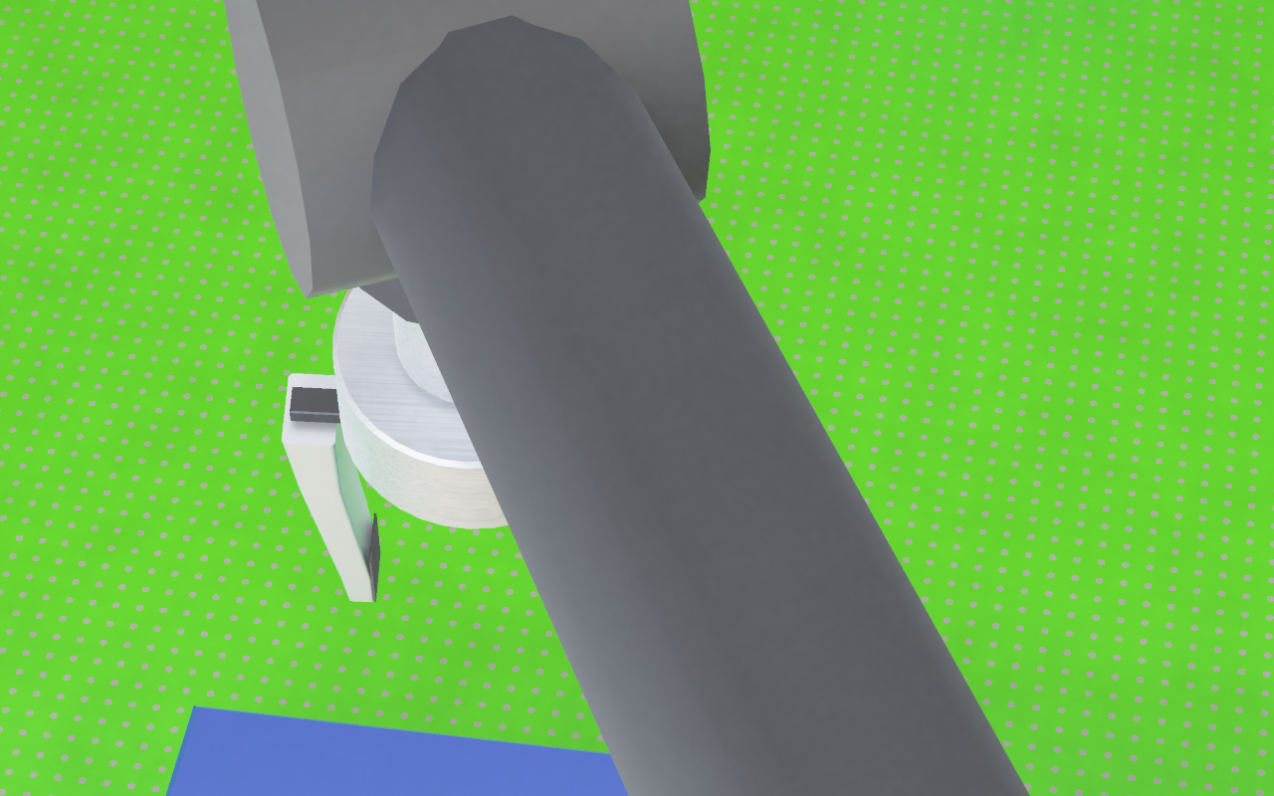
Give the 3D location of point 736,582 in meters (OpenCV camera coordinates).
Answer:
(0.020, 0.037, 0.726)

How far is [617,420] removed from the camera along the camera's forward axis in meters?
0.77

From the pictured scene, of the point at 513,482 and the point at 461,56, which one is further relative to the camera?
the point at 461,56

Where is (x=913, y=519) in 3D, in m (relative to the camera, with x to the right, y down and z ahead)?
(0.192, 0.085, 2.517)

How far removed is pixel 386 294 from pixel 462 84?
0.12 m

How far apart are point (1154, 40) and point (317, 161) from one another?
205.8cm

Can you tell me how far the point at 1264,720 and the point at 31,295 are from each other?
961 millimetres

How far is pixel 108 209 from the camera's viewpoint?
2.75m

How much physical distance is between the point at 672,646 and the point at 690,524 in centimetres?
2.9

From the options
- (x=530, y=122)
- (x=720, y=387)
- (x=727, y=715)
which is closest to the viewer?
(x=727, y=715)

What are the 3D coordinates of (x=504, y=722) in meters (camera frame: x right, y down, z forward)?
(-0.088, 0.216, 2.402)

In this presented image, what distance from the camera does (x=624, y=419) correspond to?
2.518 ft

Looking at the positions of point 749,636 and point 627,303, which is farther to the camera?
point 627,303

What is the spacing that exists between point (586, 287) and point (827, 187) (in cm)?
196.2

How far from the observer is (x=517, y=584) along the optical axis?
2485mm

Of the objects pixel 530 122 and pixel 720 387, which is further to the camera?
pixel 530 122

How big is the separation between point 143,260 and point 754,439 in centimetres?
199.5

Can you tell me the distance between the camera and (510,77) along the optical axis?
858 millimetres

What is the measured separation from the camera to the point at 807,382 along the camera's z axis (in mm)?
2609

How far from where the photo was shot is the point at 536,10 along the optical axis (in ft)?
2.88

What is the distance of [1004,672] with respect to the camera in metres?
2.42

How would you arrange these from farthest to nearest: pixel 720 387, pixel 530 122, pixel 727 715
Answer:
pixel 530 122
pixel 720 387
pixel 727 715

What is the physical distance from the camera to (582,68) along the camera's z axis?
867mm
